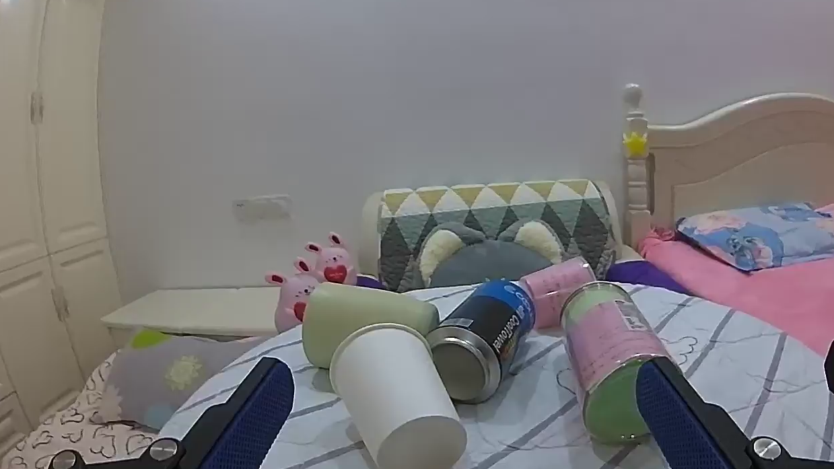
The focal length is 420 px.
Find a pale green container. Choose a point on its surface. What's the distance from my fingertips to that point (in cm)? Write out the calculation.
Where the fingertips would meet: pixel (460, 348), depth ≈ 13.1 cm
Pale green container: pixel (338, 309), depth ≈ 32.6 cm
Forward = object depth − fingertip depth = 32.6 − 13.1 = 19.5 cm
Right of the fingertips ≈ -10.0 cm
Down from the fingertips ≈ 2.1 cm
Total distance = √(forward² + right² + down²) = √(19.5² + (-10.0)² + 2.1²) = 22.0 cm
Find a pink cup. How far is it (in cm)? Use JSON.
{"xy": [551, 284], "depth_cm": 40.0}
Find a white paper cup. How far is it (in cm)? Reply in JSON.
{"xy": [383, 373], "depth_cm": 23.0}
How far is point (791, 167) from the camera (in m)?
1.21
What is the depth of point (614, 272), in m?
1.04
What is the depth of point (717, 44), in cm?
116.5
